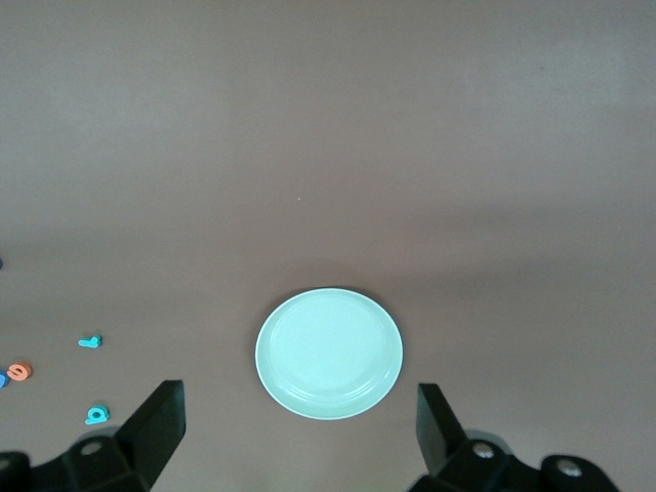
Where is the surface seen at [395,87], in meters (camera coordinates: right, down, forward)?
(0.077, -0.190, 0.470)

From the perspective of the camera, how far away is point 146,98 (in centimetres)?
46.5

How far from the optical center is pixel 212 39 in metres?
0.451

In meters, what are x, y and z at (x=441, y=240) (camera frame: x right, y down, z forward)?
(0.145, -0.010, 0.520)

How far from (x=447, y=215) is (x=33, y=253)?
0.540 metres

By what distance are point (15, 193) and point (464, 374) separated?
0.645m

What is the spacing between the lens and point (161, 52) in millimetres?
453

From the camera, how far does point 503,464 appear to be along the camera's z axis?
99mm

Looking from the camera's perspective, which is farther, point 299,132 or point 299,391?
point 299,391

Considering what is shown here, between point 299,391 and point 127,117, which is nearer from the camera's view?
point 127,117

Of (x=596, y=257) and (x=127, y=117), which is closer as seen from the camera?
(x=127, y=117)

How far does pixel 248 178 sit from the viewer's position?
1.618 feet

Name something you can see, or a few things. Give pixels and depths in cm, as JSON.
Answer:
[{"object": "green plate", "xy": [329, 354], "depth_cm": 55.4}]

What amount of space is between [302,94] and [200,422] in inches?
19.04

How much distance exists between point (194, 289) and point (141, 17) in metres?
0.328

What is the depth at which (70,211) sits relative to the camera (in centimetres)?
49.8

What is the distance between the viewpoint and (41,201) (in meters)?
0.493

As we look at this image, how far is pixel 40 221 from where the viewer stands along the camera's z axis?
1.641 feet
